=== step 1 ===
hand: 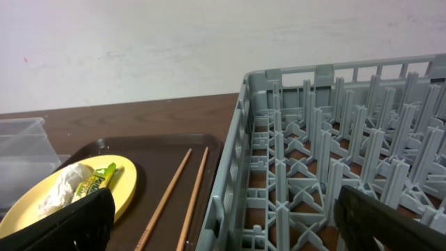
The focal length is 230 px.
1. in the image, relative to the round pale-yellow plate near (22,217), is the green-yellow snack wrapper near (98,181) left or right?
right
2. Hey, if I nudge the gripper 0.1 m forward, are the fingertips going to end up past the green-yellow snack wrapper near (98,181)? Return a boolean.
false
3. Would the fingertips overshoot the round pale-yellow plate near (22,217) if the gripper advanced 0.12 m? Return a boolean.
false
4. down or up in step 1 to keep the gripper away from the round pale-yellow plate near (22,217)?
up
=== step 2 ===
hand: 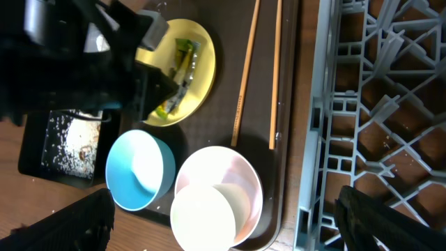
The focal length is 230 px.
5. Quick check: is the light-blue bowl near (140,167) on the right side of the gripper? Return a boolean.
false
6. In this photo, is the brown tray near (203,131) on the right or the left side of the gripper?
left
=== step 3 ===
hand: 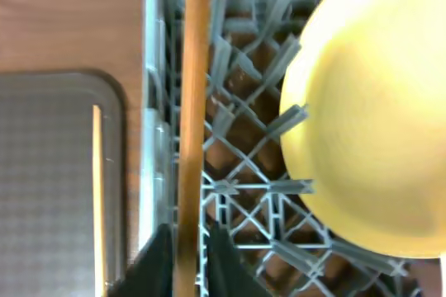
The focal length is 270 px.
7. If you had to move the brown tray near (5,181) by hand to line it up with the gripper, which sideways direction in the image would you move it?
right
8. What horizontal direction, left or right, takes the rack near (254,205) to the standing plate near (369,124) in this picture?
right
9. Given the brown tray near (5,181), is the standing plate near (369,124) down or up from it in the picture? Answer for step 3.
up
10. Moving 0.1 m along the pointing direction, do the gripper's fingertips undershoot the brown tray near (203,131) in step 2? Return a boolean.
true
